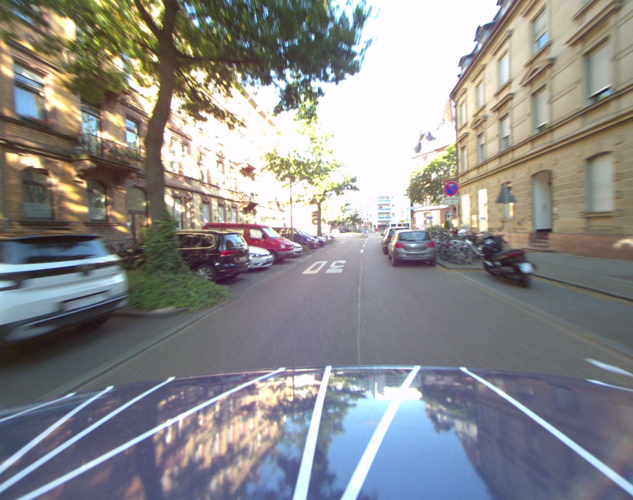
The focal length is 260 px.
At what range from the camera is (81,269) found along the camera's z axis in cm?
380

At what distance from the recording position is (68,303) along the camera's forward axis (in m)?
3.56

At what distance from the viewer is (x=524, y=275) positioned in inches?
224

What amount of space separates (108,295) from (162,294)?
1620 millimetres

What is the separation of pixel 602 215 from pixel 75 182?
20.3 metres

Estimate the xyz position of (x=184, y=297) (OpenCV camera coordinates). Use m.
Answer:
(-2.77, 0.99, 5.74)

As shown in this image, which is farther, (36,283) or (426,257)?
(426,257)

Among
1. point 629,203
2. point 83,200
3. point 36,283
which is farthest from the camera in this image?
point 83,200

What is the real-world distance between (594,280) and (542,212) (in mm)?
7488

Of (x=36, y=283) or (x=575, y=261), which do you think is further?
(x=575, y=261)

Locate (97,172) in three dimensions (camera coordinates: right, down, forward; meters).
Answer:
(-9.69, -3.50, 11.98)

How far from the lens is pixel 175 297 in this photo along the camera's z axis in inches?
224

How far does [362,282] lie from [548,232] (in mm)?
10827

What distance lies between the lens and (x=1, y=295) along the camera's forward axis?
3.03 meters

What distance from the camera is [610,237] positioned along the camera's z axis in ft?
27.4

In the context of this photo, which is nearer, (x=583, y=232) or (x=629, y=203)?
(x=629, y=203)

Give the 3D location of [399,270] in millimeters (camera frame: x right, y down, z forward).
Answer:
(3359, 792, 10340)

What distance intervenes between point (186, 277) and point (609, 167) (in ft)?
45.7

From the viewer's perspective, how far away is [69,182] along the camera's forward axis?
35.9ft

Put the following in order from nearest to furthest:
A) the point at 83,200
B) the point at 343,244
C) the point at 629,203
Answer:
the point at 629,203
the point at 83,200
the point at 343,244

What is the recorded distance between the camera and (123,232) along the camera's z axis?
1338 centimetres

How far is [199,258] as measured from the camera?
7613 millimetres

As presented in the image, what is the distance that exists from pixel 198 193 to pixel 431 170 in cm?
3050
